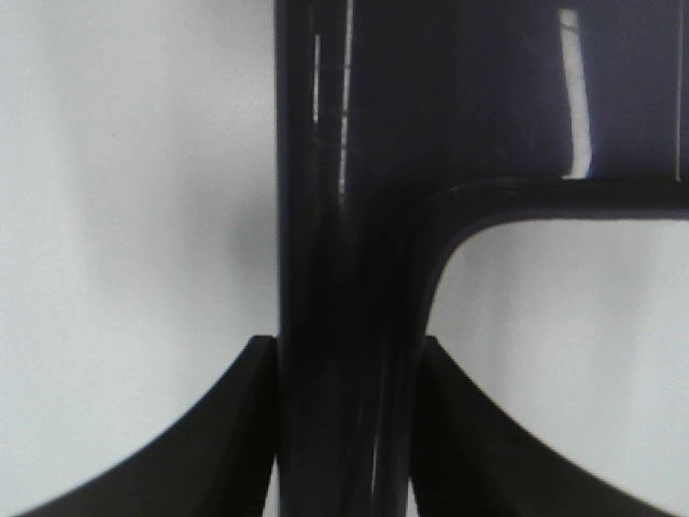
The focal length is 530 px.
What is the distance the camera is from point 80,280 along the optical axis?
0.17 m

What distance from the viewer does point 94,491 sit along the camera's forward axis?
63mm

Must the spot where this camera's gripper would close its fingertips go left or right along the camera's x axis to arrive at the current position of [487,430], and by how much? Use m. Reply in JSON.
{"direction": "right", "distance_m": 0.022}

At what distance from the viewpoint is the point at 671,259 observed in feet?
0.57

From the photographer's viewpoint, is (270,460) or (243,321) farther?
(243,321)

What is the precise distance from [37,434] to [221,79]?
0.474 ft

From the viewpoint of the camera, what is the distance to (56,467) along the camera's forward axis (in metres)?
0.20

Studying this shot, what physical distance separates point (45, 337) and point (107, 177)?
6.2 centimetres

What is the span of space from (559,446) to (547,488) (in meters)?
0.15

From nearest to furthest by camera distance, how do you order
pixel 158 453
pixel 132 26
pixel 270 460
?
pixel 158 453 < pixel 270 460 < pixel 132 26

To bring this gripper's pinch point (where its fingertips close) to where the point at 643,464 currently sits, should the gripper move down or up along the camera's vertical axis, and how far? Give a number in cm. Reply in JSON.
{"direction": "down", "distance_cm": 5.6}

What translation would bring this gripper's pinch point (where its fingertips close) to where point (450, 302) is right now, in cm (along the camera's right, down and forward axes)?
(3.6, -0.9, 5.6)

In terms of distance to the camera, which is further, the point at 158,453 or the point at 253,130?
the point at 253,130

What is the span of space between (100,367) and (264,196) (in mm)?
84

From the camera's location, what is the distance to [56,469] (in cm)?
19.8

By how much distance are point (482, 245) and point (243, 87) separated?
0.287 ft

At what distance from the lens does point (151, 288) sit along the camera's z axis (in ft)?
0.56

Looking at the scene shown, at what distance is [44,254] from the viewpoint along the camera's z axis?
0.17 m

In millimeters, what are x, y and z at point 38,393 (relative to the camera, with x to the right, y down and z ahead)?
(-106, 55, 186)

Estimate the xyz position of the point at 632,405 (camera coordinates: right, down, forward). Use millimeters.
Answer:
(104, 61, 193)

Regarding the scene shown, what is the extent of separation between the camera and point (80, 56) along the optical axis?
0.481ft

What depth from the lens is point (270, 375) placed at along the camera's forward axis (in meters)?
0.10

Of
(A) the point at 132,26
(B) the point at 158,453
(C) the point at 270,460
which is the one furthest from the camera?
(A) the point at 132,26

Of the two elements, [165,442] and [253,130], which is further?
[253,130]

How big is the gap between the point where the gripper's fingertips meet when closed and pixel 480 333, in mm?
77

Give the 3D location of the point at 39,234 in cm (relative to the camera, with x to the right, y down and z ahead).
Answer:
(-9.3, 0.0, 16.5)

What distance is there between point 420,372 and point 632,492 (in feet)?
0.54
